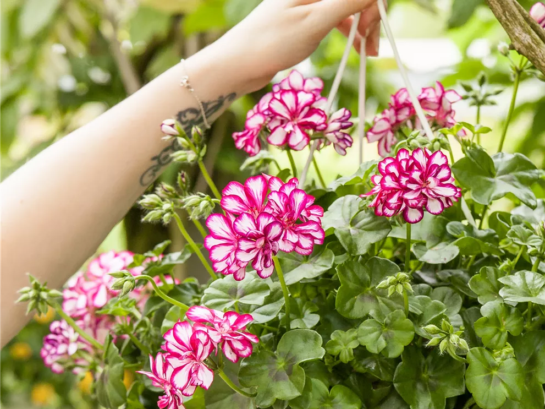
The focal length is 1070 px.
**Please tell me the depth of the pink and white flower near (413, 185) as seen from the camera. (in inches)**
Estimated at 29.3 inches.

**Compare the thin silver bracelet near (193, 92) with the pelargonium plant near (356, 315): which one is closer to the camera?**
It's the pelargonium plant.

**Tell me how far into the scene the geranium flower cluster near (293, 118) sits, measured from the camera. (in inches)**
33.3 inches or so.

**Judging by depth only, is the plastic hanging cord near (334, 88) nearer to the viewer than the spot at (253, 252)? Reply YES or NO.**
NO

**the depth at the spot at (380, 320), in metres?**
Estimated at 0.757 metres.

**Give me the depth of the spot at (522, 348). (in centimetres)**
About 78.0 centimetres from the camera.

